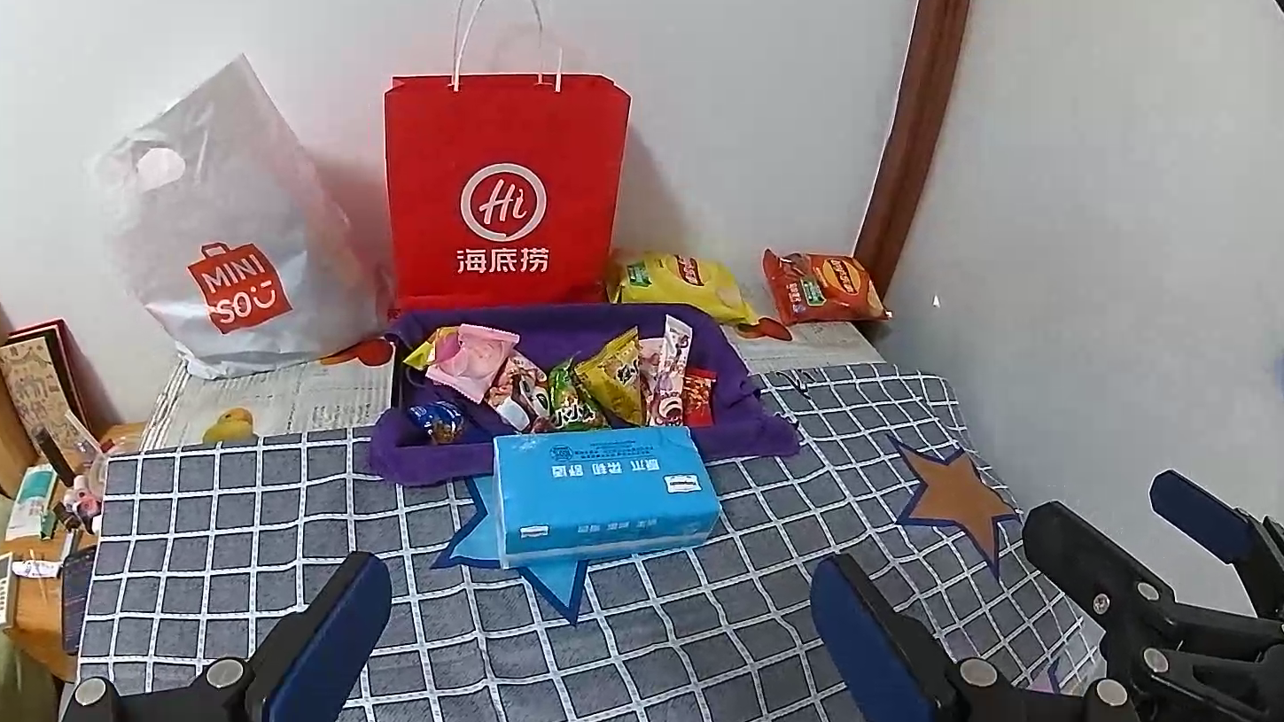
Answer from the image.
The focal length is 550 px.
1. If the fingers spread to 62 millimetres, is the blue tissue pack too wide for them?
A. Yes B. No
A.
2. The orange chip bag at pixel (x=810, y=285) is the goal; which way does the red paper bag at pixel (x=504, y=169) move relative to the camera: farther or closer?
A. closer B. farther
B.
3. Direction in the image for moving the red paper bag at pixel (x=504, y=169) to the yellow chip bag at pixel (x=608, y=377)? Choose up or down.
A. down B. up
A.
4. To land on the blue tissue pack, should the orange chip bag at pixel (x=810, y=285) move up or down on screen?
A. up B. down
B.
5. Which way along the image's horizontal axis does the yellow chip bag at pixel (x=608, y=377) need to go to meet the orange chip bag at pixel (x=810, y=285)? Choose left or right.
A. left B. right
B.
